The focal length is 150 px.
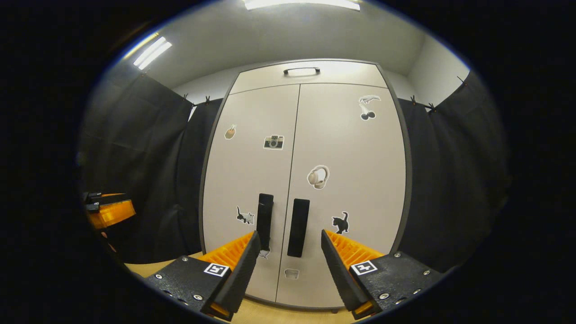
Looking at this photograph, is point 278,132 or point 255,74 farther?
point 255,74

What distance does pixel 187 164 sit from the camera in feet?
2.855

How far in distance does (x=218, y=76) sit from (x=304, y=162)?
258.4cm

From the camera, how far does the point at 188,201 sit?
76.3 cm

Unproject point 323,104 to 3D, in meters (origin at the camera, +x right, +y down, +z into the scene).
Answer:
(0.084, -0.172, 0.323)

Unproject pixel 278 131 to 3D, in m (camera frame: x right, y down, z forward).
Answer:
(-0.026, -0.092, 0.335)

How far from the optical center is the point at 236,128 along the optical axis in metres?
0.371

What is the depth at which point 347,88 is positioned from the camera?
31.8 cm

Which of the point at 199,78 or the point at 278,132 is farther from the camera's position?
the point at 199,78

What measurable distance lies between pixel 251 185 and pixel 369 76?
1.609 ft

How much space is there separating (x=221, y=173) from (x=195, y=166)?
0.773 m

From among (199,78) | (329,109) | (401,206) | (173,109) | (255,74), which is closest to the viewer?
(401,206)

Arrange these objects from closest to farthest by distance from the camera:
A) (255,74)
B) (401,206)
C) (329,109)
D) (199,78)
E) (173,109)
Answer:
(401,206) < (329,109) < (255,74) < (173,109) < (199,78)

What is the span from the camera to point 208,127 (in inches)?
41.34

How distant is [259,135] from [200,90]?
2465mm

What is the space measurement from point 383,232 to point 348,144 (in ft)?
0.760

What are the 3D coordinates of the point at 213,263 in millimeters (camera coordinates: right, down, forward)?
(-56, 82, 72)

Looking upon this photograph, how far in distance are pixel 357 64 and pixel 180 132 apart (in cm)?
127.7

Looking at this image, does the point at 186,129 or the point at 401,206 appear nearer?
the point at 401,206

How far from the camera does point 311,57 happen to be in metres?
1.729

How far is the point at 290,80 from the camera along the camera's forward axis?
14.81 inches

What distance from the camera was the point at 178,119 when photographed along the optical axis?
90.0cm

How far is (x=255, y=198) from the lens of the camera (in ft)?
1.025
